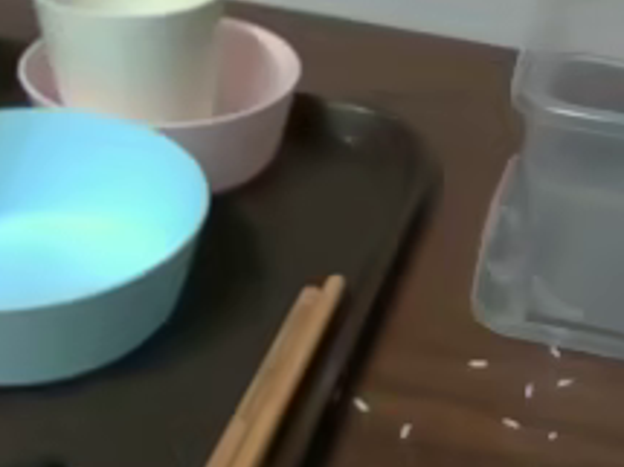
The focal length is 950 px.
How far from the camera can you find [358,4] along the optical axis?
2.049 ft

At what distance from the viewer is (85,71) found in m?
0.40

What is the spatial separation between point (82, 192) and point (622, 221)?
0.21m

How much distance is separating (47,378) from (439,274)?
6.06 inches

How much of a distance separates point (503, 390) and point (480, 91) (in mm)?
249

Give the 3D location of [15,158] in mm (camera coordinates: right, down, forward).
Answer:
(-109, -30, 394)

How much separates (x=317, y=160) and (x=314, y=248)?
0.239 ft

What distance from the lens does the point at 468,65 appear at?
1.890 feet

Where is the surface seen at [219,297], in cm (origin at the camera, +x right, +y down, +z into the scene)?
(-3.3, 2.4, 38.5)

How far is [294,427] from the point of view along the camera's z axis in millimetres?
323

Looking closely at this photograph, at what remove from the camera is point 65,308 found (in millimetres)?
316

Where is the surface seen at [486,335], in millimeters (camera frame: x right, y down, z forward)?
(69, 40, 368)

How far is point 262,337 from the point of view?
14.38 inches

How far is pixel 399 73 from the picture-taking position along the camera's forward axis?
560 millimetres

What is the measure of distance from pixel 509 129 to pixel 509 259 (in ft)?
0.42

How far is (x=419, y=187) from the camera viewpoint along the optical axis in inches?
17.32

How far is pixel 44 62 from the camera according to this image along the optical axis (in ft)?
1.44
